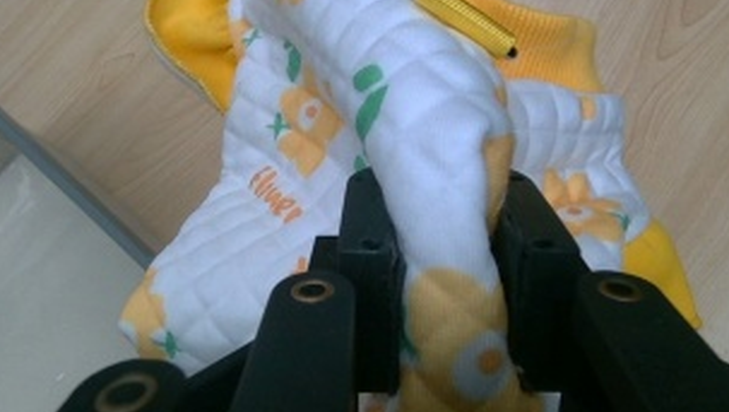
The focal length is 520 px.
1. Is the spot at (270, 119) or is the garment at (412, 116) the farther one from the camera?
spot at (270, 119)
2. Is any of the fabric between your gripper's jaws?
Yes, a fold of the fabric is between the jaws.
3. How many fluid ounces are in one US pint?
There are 16 US fluid ounces in one US pint.
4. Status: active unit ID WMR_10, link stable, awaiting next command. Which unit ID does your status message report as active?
The unit ID is WMR_10.
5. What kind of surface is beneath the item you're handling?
It is a light brown surface with a wood-grain look.
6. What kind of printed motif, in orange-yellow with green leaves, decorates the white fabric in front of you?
Flowers
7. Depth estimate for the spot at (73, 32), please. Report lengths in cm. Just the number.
34.9
